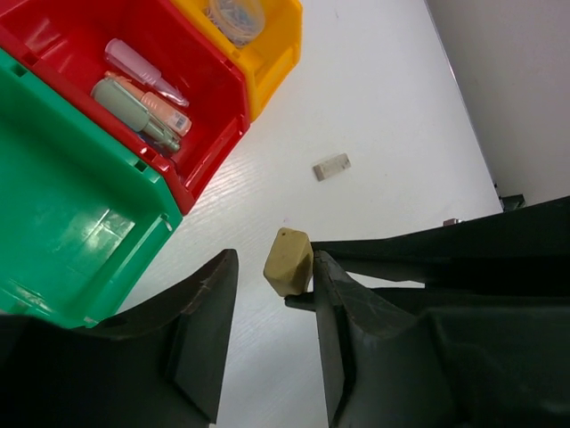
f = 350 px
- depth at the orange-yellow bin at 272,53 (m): 0.400
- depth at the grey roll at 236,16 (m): 0.342
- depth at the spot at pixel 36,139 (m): 0.266
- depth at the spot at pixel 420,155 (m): 0.571
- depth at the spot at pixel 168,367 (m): 0.065
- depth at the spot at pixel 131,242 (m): 0.270
